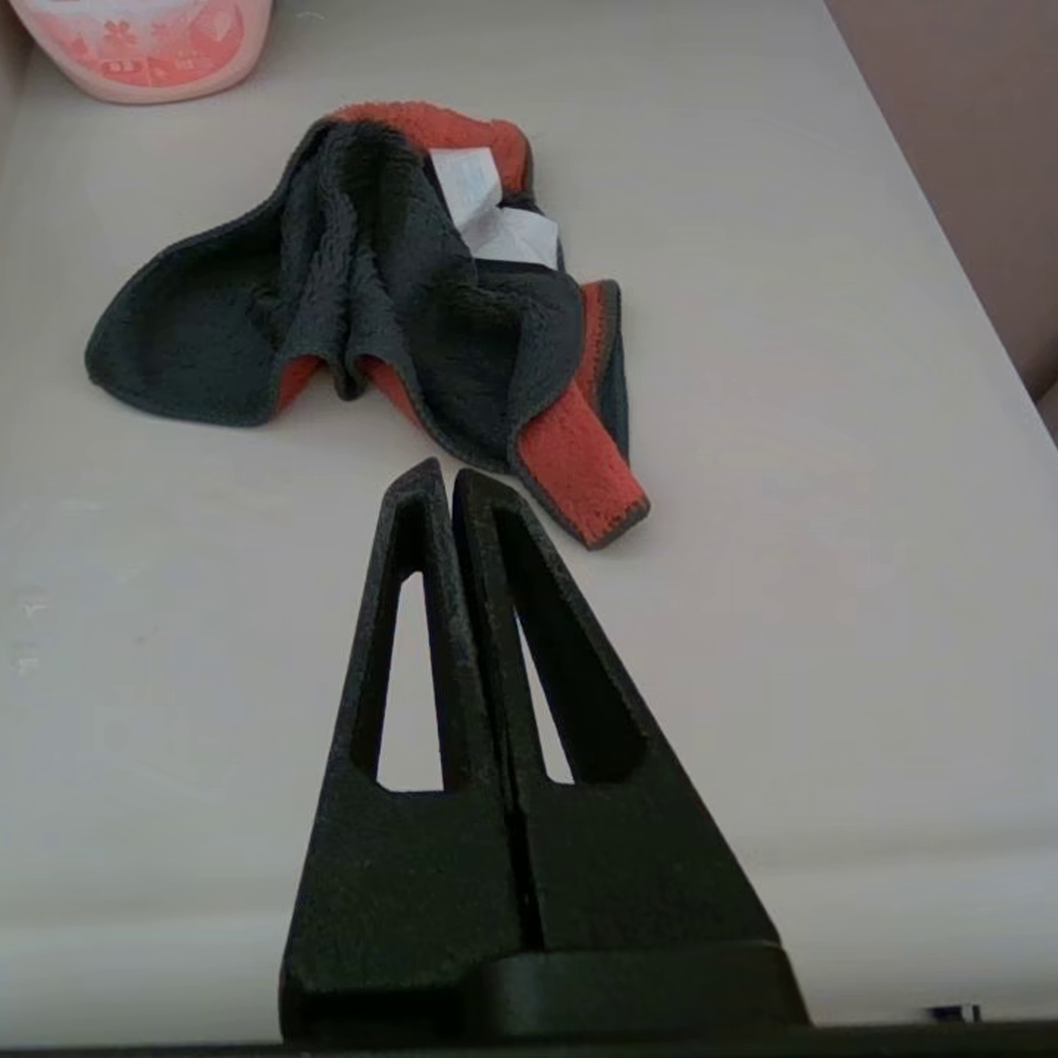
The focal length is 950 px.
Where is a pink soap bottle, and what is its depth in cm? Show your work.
Pixel: (141, 49)
Edge pixels: (44, 51), (259, 51)
Size in the image = 259 - 44 = 215 px
Physical size ≈ 8.6 cm
Distance = focal length × physical size / size in the image = 950 × 8.6 / 215 = 38.0 cm
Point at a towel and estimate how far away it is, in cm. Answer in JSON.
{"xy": [337, 284], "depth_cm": 30.8}
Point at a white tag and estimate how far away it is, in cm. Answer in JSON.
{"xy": [507, 232], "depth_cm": 33.6}
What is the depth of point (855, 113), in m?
0.388
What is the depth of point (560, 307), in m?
0.304
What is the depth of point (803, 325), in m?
0.333
